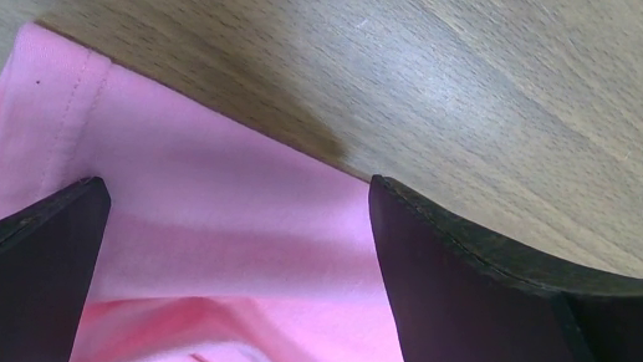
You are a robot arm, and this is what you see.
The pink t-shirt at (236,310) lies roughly 5 centimeters from the fingertips.
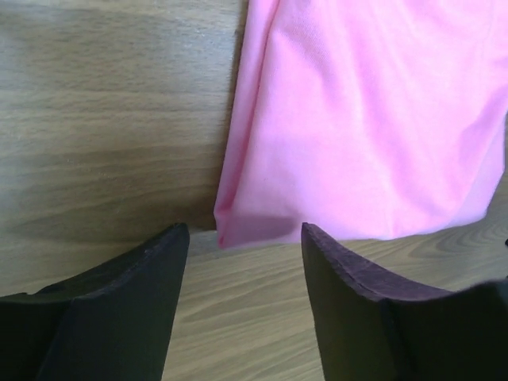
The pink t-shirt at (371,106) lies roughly 9 centimeters from the fingertips.
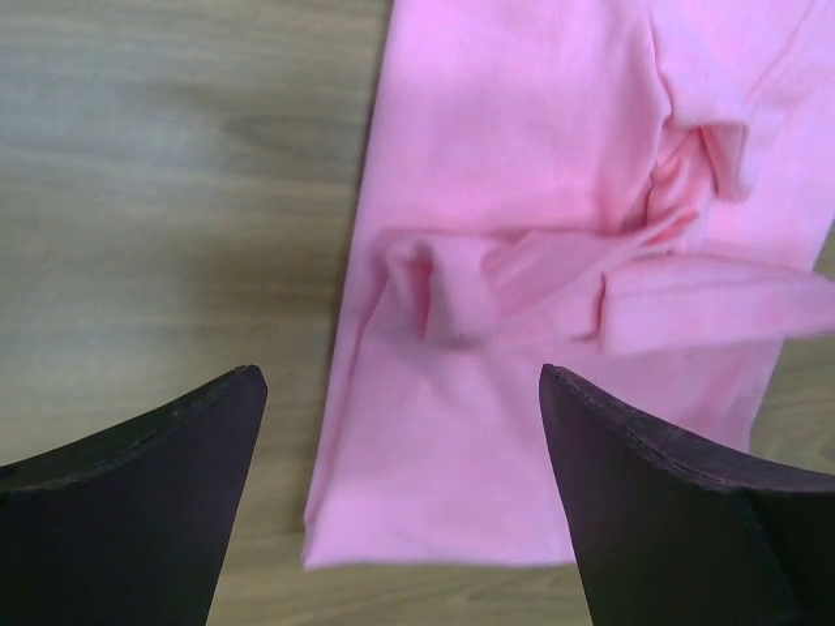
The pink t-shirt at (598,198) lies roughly 11 centimeters from the fingertips.
